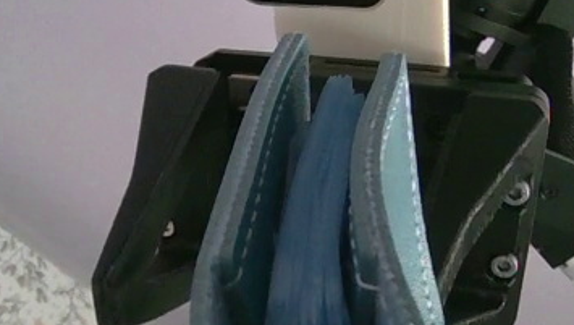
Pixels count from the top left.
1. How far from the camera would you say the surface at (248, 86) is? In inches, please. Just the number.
8.1
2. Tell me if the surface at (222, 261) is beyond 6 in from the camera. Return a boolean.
false
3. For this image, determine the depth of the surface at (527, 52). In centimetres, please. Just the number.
25.9
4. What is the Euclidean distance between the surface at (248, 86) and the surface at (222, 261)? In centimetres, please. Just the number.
14.6
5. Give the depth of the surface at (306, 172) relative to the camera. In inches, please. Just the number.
3.1
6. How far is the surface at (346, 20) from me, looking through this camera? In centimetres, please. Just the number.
19.2
